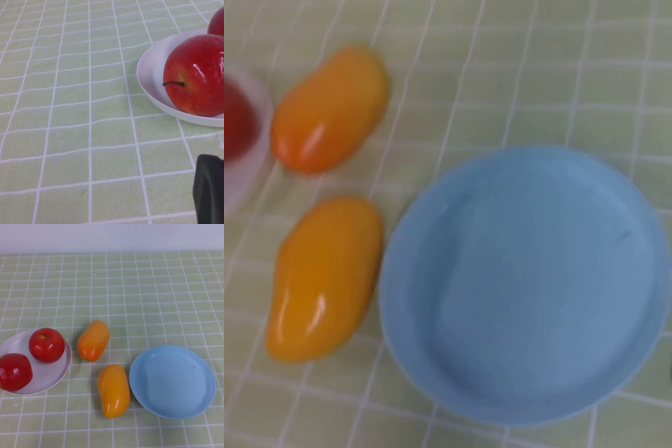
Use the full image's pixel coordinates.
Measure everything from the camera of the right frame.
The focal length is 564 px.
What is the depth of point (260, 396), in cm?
40.6
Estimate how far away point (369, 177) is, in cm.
46.0
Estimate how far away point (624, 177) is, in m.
0.373
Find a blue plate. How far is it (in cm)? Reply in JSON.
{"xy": [526, 281], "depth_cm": 38.5}
